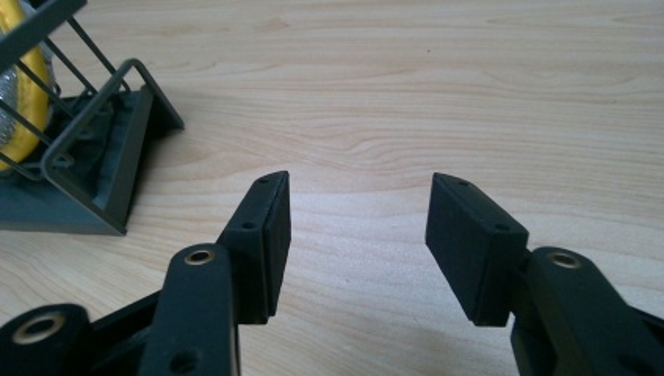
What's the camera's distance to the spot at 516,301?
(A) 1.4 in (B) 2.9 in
B
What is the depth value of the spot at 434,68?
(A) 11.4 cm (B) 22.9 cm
B
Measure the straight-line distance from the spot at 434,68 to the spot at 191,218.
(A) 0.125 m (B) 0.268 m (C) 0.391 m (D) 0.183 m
D
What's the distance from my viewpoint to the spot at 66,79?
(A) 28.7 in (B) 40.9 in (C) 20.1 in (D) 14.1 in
D
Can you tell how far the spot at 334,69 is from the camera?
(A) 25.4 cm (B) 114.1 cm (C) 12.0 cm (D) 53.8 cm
A
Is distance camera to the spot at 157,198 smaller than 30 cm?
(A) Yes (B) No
A
